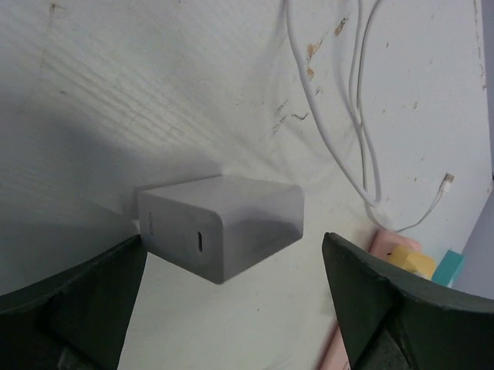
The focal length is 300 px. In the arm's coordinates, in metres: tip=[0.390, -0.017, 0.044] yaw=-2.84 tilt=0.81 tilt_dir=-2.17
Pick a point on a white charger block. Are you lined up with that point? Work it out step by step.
White charger block: pixel (224, 231)
Going straight down, the gripper lands at: (235, 237)
Gap right in the image: about -0.026 m
Gap up in the image: about 0.025 m
Image right, in the arm's axes = (cos(yaw), sin(yaw)) = (cos(-2.84), sin(-2.84)) = (-0.955, -0.297)
Image up, in the arm's axes = (-sin(yaw), cos(yaw)) = (0.297, -0.955)
Move = gap right * image right + gap up * image up = -0.026 * (-0.955, -0.297) + 0.025 * (0.297, -0.955) = (0.032, -0.016) m
Goal = tip + move = (0.390, -0.017) + (0.032, -0.016) = (0.422, -0.033) m
Distance to move = sqrt(0.032^2 + (-0.016)^2) = 0.036 m
Lined up (within 0.02 m)? 0.036 >= 0.02, so no
